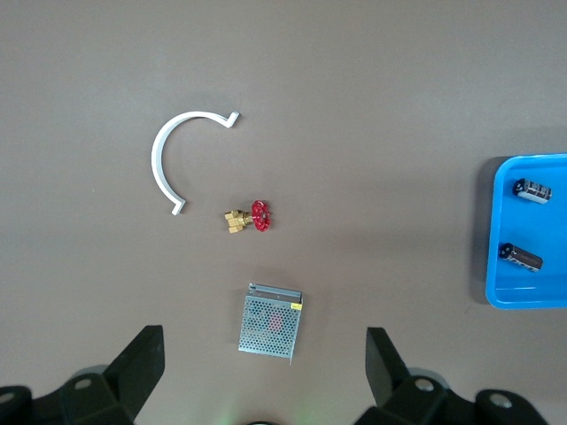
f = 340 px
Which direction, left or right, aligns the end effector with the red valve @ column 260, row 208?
Left

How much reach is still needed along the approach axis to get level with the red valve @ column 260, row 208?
About 40.2 cm

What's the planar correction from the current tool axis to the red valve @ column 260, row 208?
3.2 cm to the left, then 4.0 cm up

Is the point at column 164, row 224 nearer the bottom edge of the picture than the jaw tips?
No

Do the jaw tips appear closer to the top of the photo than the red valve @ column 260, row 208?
No

